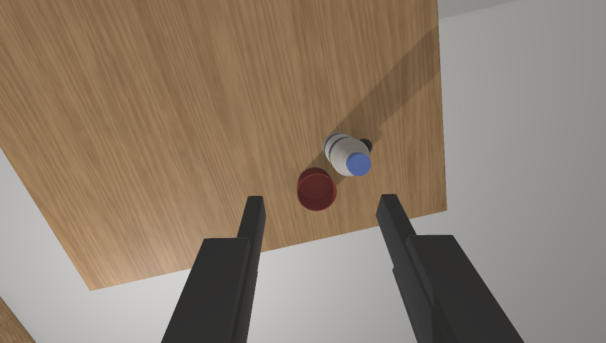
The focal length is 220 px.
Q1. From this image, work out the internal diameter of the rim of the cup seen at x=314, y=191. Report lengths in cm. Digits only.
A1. 6.9

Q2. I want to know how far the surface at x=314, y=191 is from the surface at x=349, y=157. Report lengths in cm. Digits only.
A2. 17.1

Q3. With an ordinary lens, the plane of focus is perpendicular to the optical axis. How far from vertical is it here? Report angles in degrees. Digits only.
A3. 74

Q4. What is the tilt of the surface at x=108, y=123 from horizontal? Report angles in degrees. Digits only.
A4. 0

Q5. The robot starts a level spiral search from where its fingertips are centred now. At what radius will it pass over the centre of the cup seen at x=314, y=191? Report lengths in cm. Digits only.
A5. 9.6

